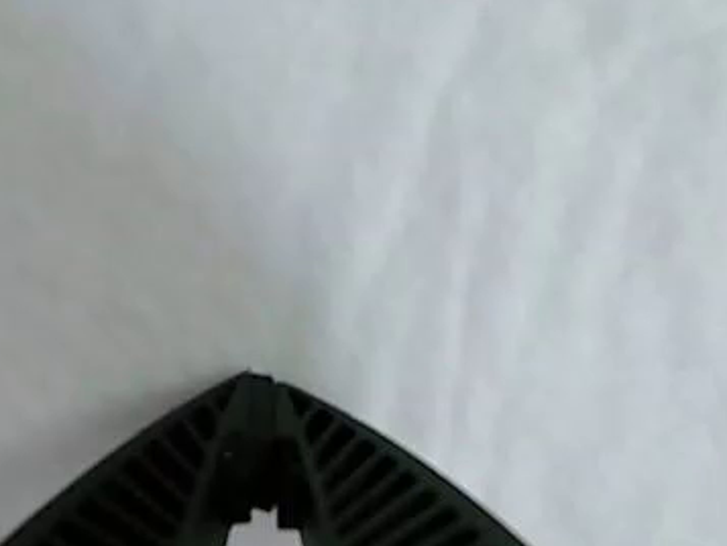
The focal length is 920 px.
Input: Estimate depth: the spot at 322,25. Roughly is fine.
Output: That's 0.14 m.
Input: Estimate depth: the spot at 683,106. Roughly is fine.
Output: That's 0.16 m.
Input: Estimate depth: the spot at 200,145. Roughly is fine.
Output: That's 0.14 m.
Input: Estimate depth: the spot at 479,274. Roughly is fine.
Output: That's 0.15 m.
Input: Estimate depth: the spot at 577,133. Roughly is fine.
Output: That's 0.16 m.
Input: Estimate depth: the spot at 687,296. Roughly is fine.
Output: That's 0.16 m.
